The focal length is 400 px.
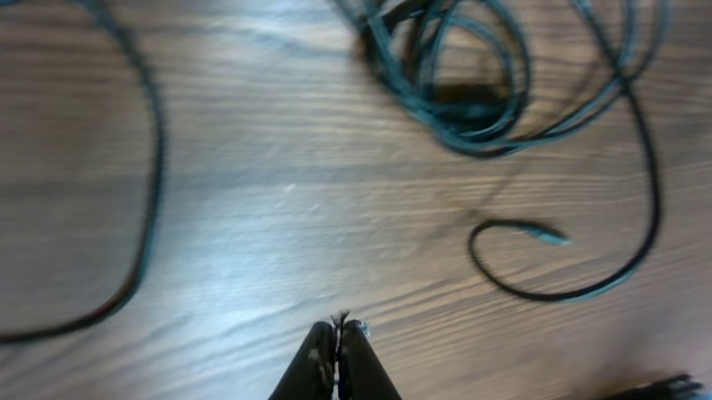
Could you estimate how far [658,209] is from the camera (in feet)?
1.109

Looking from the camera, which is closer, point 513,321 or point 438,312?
point 438,312

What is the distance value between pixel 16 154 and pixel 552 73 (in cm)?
28.3

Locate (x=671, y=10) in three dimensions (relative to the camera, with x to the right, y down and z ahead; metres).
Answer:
(0.197, -0.118, 0.255)

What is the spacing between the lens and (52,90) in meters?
0.163

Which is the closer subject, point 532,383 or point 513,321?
point 513,321

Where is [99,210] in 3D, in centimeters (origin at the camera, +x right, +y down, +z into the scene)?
(-12.5, 0.5, 19.0)

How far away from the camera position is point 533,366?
38.1 cm

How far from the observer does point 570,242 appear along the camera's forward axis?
32.0 cm

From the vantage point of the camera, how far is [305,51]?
0.192 m

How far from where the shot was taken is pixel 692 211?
0.358 meters

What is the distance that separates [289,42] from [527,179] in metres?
0.183

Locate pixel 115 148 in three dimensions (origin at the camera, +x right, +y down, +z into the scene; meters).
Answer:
(-0.112, -0.024, 0.181)

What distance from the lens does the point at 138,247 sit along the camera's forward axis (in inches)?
8.05

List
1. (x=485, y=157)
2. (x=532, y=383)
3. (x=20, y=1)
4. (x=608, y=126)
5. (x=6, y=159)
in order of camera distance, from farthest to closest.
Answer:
(x=532, y=383), (x=608, y=126), (x=485, y=157), (x=6, y=159), (x=20, y=1)

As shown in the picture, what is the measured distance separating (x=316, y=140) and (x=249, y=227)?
0.201 feet

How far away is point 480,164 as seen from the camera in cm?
25.7

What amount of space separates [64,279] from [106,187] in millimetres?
57

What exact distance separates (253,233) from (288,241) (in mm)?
21

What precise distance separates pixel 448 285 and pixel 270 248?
0.450 ft

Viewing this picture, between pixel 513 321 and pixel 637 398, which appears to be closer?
pixel 513 321

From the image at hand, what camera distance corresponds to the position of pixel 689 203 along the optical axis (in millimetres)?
350

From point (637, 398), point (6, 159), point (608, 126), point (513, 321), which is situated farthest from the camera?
point (637, 398)
